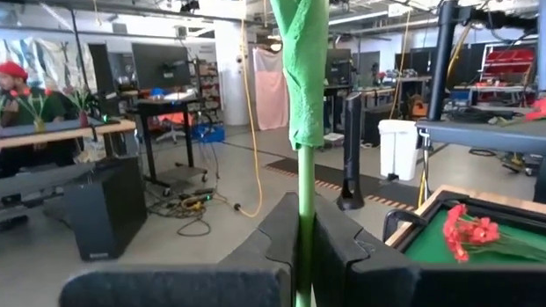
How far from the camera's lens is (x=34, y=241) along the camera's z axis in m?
2.221

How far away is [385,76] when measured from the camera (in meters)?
5.224

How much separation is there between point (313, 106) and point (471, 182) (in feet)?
11.781

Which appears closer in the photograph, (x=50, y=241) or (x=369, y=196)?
(x=50, y=241)

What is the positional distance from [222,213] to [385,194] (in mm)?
1600

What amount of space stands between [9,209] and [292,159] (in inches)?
118.97

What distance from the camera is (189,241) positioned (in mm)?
2188

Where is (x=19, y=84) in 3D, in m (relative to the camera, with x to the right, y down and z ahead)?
(-2.076, -0.570, 2.330)

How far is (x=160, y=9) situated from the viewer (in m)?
5.250

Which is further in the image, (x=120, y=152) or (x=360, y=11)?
(x=360, y=11)

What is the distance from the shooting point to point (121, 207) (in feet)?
6.894

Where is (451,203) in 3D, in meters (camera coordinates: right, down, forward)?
(0.425, 0.119, 0.669)

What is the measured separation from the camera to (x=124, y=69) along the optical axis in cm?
500.6

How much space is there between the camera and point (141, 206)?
2.470 meters

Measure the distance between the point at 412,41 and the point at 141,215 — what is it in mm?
5311

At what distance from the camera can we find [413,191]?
2862 millimetres

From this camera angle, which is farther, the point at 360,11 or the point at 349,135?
the point at 360,11

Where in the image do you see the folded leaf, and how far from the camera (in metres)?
(309, 73), 0.088 metres
